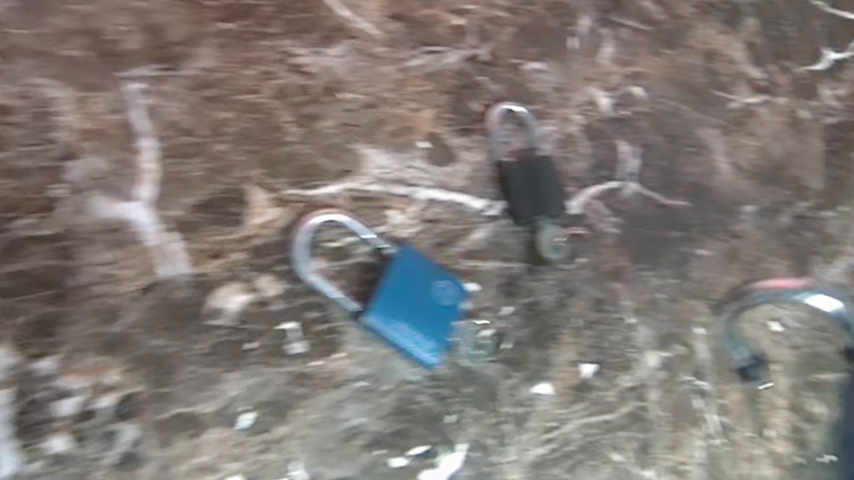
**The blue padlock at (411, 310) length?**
Probably 7.3 cm.

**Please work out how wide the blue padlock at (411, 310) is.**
That'd be about 3.3 cm.

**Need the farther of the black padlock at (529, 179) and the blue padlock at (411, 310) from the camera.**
My answer is the black padlock.

